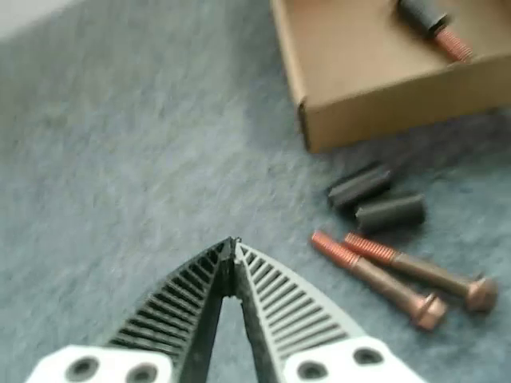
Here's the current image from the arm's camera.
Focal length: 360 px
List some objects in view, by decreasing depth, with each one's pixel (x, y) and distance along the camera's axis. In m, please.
cardboard box: [356, 72], 0.252 m
copper bolt: [452, 45], 0.229 m
copper bolt: [425, 313], 0.169 m
copper bolt: [481, 295], 0.165 m

